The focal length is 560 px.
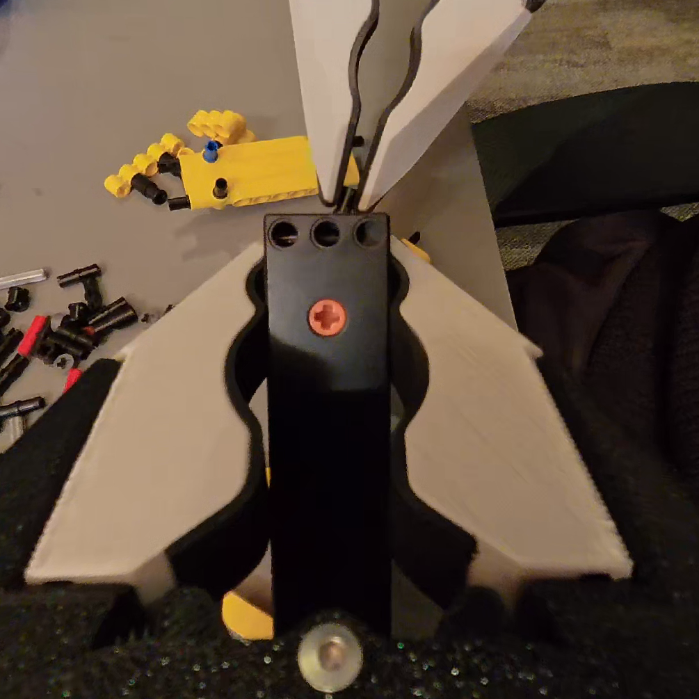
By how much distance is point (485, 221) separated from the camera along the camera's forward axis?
0.232 m

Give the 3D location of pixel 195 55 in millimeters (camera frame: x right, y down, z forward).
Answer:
(-80, -155, 276)

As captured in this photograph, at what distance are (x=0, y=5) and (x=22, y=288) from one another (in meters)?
0.201

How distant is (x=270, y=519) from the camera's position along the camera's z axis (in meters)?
0.114

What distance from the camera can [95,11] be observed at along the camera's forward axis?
11.45 inches

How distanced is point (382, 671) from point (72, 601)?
0.034 m

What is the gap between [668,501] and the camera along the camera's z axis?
0.074 meters

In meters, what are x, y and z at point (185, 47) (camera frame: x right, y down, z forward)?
(-0.086, -0.160, 0.278)

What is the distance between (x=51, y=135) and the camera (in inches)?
10.00

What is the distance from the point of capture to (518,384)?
9.1 cm

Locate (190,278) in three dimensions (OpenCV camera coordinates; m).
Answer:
(-0.064, -0.030, 0.222)

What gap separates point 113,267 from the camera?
0.224m

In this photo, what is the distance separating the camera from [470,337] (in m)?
0.100

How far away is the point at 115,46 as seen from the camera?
280mm
